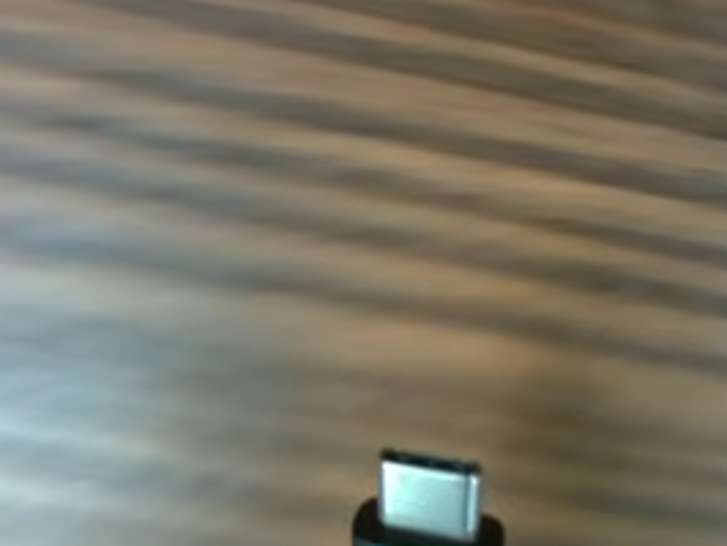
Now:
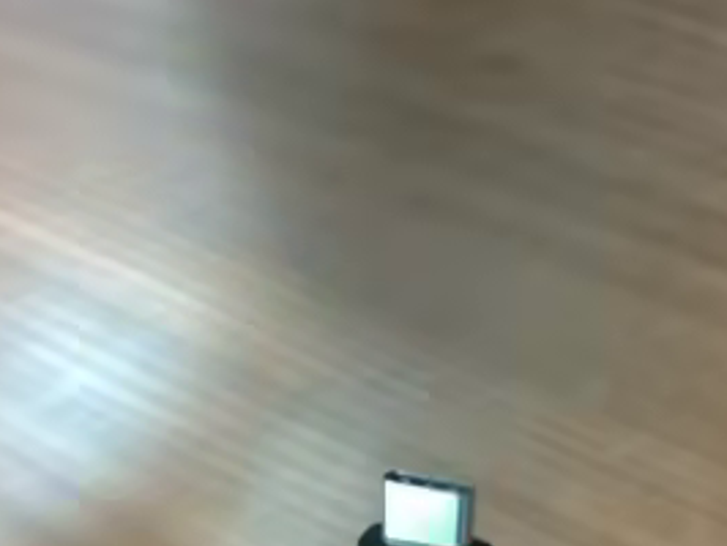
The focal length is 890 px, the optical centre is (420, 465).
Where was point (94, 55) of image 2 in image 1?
out of view
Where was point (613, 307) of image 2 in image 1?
out of view
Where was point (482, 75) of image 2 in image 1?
out of view
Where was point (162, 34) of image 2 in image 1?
out of view
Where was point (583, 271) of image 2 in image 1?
out of view
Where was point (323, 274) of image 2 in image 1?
out of view
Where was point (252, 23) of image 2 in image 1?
out of view
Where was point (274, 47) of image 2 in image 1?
out of view
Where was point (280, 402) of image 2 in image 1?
out of view
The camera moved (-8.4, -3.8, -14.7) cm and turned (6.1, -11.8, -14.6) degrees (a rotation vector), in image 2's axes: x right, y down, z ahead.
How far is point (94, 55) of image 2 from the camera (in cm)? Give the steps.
In image 1: out of view, so can't triangulate
Depth ≈ 24.3 cm
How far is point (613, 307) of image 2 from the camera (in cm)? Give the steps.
In image 1: out of view, so can't triangulate
Depth ≈ 22.2 cm
